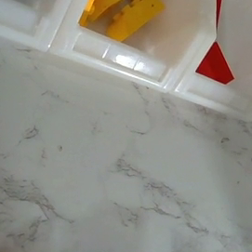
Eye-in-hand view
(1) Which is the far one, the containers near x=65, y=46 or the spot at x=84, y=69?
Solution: the spot at x=84, y=69
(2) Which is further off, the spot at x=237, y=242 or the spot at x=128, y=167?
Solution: the spot at x=237, y=242
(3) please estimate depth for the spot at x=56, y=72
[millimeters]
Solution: roughly 318 millimetres
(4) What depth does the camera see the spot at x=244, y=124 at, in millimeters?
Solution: roughly 442 millimetres
